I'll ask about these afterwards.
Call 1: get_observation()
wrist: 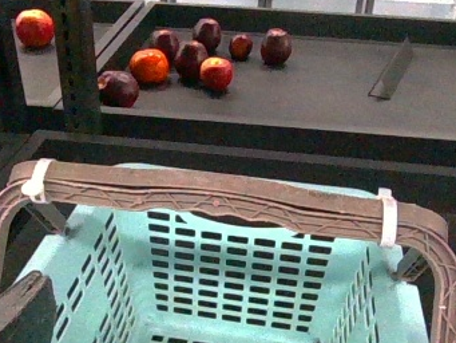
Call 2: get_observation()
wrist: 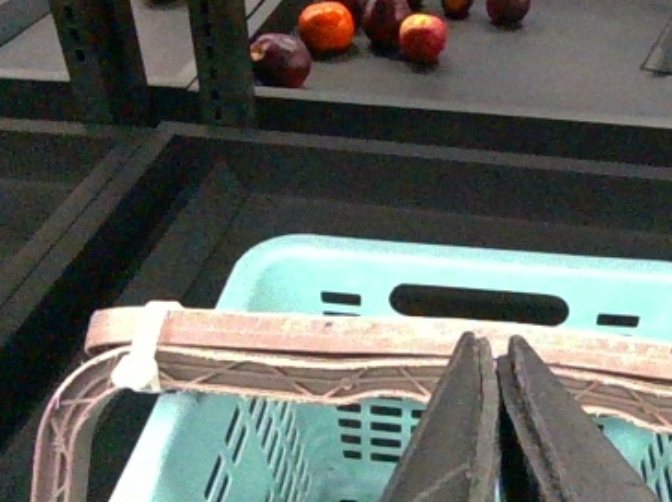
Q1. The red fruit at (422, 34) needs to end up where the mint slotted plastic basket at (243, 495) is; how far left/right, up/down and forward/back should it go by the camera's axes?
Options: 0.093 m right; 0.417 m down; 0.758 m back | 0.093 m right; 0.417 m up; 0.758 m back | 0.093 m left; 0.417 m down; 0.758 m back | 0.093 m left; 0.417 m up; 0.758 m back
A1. 0.093 m left; 0.417 m down; 0.758 m back

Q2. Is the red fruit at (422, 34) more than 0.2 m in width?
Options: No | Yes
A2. No

